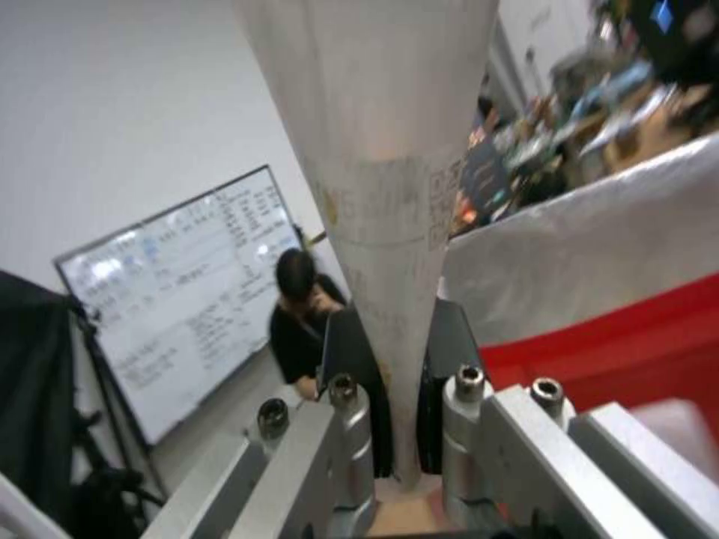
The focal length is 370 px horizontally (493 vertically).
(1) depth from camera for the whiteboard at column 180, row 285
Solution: 218.9 cm.
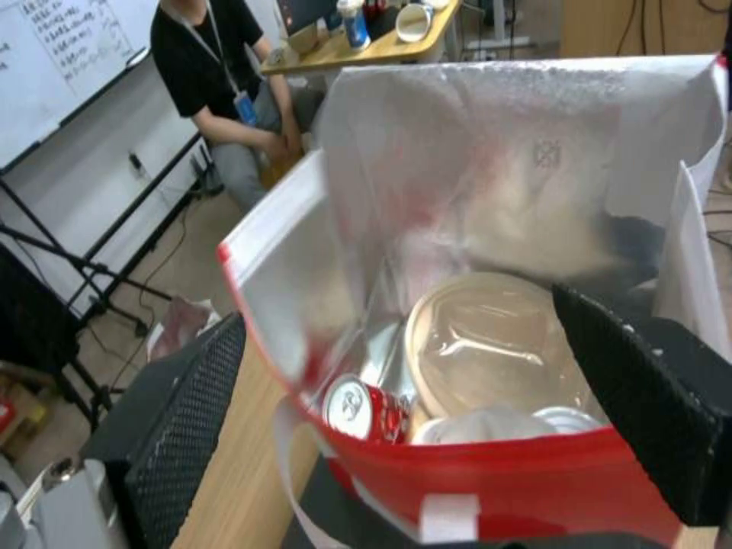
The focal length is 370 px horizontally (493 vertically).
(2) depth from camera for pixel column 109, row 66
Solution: 194.0 cm.
